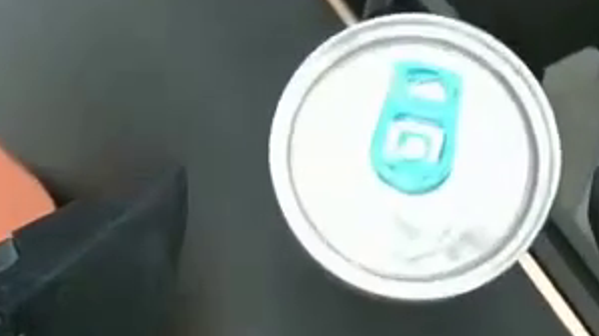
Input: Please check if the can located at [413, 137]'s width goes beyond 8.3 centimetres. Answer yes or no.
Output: No
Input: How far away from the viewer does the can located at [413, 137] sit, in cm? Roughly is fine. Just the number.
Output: 11
